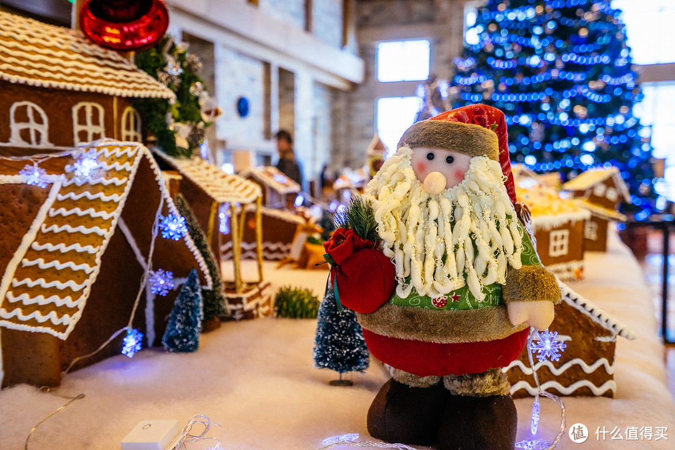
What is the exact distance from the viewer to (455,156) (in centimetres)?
137

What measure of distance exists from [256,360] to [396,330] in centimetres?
102

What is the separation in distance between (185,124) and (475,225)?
1.87 m

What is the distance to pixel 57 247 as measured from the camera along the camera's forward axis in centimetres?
170

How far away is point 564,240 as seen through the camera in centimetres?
333

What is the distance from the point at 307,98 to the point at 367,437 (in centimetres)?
966

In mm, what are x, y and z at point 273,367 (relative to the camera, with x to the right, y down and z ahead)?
(-277, 616, 2080)

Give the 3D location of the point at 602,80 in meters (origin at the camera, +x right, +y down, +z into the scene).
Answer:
(3.58, -1.96, 6.50)

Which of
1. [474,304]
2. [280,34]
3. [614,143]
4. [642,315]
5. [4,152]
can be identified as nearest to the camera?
[474,304]

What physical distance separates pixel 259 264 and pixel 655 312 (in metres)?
2.87

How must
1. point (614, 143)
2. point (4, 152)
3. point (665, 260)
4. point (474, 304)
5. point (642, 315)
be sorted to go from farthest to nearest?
1. point (614, 143)
2. point (665, 260)
3. point (642, 315)
4. point (4, 152)
5. point (474, 304)

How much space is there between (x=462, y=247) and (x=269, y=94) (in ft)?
28.0

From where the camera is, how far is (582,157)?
6.68 metres

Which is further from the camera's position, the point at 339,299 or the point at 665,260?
the point at 665,260

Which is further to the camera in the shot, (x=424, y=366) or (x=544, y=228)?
(x=544, y=228)

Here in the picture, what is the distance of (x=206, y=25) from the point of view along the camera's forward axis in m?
7.23

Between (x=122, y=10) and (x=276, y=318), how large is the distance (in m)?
1.78

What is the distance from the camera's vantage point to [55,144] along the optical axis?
2051 millimetres

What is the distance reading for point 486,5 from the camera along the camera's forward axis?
695 cm

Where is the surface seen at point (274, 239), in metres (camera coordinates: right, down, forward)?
(-0.64, 0.15, 4.84)

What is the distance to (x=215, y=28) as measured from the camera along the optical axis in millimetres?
7445

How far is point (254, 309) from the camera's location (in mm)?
2820

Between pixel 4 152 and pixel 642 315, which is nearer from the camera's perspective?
pixel 4 152
